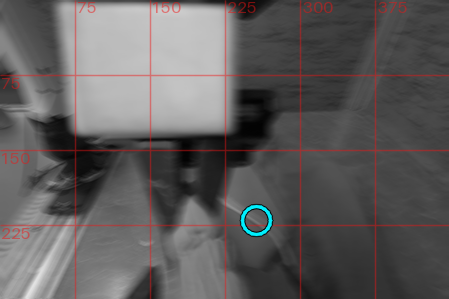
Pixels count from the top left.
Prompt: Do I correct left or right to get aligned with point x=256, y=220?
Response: right

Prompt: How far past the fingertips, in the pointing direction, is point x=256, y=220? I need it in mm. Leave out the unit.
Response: 207

